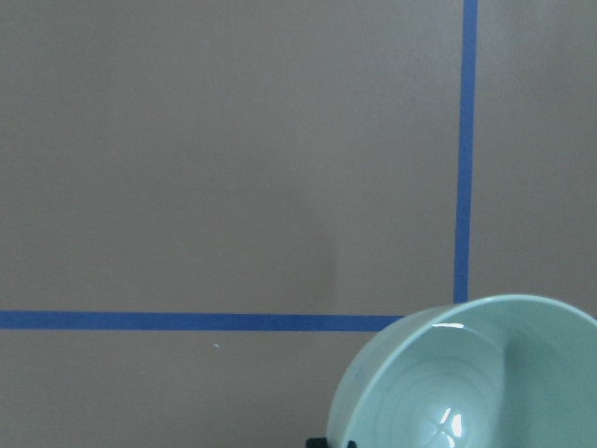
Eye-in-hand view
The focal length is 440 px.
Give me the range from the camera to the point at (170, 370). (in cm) Relative to the camera, the point at (170, 370) sits at a depth of 25.3 cm.
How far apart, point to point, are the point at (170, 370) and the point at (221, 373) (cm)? Straight-line distance, the point at (170, 370) to the point at (221, 373): 2.9 cm.
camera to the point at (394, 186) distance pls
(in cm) The camera is separated from the point at (394, 186) by 28.1 cm.
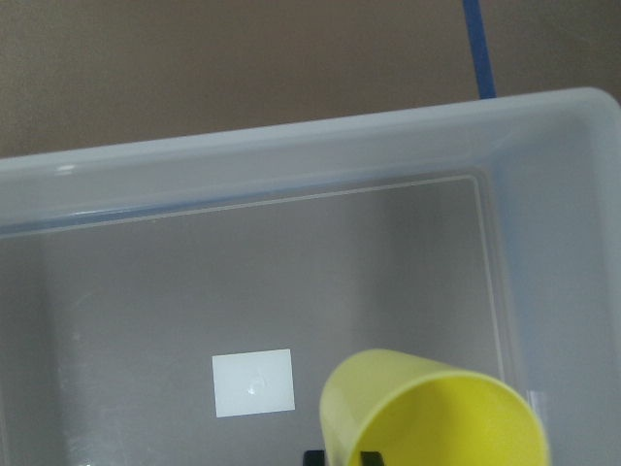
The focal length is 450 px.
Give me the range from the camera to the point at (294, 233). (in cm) Relative to the camera, the point at (294, 233) sits at a depth of 26.2 cm.
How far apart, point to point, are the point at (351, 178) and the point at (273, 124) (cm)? Straight-line distance, the point at (351, 178) to the point at (273, 124): 5.6 cm.
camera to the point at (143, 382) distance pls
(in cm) The camera is separated from the point at (143, 382) by 25.6 cm.
